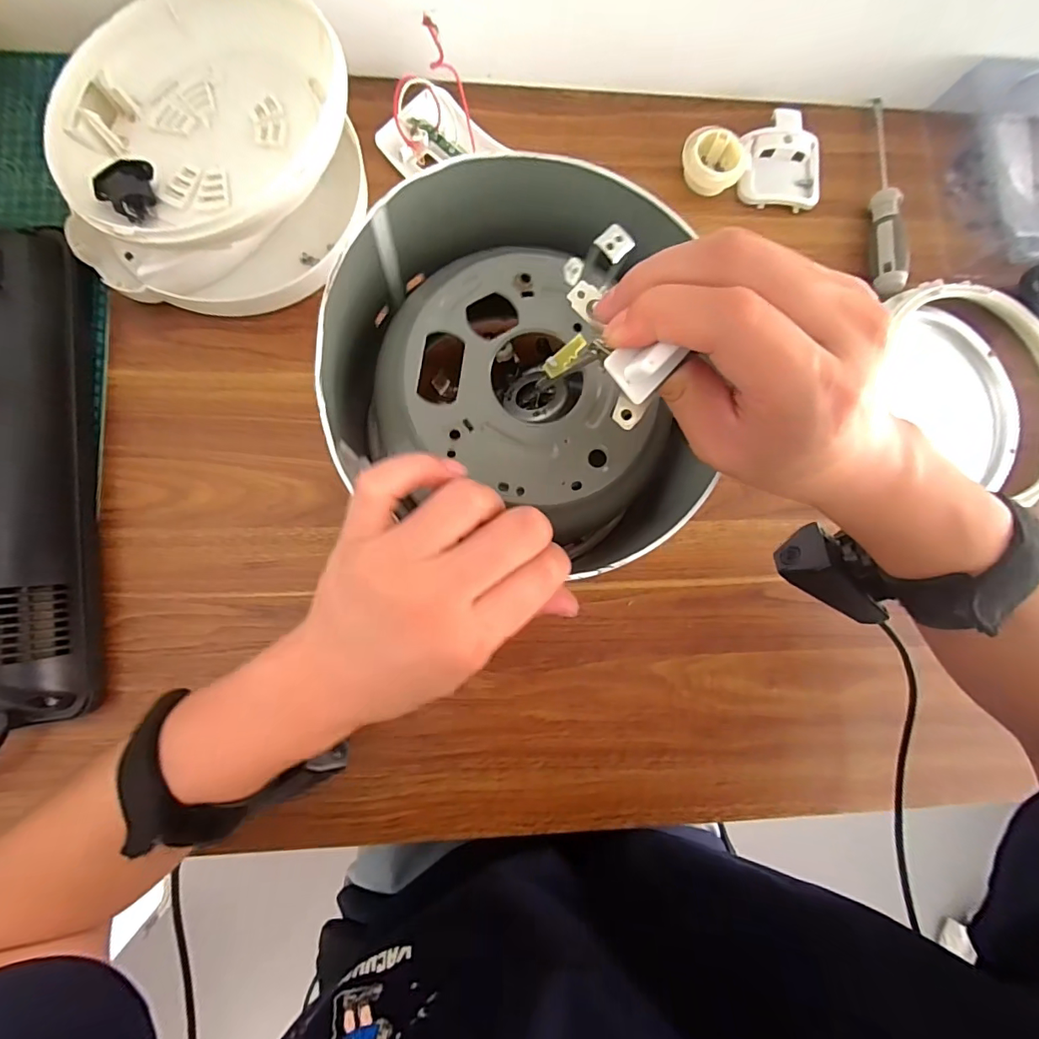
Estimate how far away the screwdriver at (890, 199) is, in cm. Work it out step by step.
Edge pixels: (881, 102), (886, 300)
Actual span across the view ≈ 17.3 cm
Span in pixels = sqrt((886 - 881)^2 + (300 - 102)^2) = 198 px
Focal length ≈ 490 px
Distance from the camera = focal length * actual span / span in pixels = 490 * 17.3 / 198 = 42.8 cm
